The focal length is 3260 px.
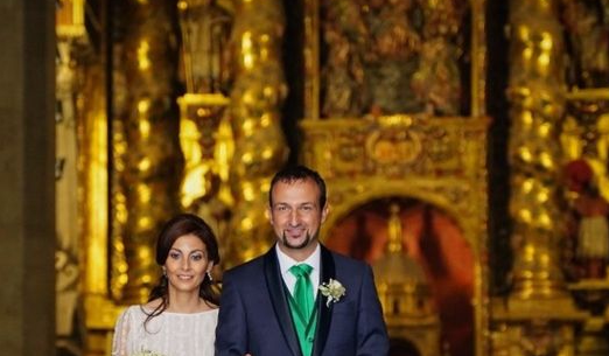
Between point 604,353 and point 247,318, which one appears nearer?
point 247,318

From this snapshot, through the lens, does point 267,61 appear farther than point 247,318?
Yes

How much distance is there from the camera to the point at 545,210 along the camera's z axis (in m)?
37.8

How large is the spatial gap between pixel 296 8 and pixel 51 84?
14.6 metres

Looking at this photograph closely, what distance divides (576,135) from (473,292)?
2319mm

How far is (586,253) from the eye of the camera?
3802 centimetres

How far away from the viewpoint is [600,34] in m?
38.6

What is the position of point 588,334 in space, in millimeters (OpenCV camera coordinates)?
(3321, 1828, 38082)

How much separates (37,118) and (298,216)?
12.2 m

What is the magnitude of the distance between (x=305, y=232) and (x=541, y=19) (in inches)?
1018

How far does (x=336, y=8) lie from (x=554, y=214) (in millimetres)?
3575

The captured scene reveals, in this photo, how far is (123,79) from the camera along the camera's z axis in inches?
1526

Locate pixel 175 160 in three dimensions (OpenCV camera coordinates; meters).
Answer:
(-1.54, -0.21, 38.97)

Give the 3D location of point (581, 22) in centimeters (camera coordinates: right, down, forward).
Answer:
(328, -184, 3864)

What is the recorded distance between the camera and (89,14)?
37.3 metres

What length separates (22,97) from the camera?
24.1m

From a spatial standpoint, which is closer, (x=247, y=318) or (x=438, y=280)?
(x=247, y=318)

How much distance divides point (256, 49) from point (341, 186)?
189 cm

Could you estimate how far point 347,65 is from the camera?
1515 inches

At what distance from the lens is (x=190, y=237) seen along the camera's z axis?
13.5m

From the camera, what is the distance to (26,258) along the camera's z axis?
2424 centimetres
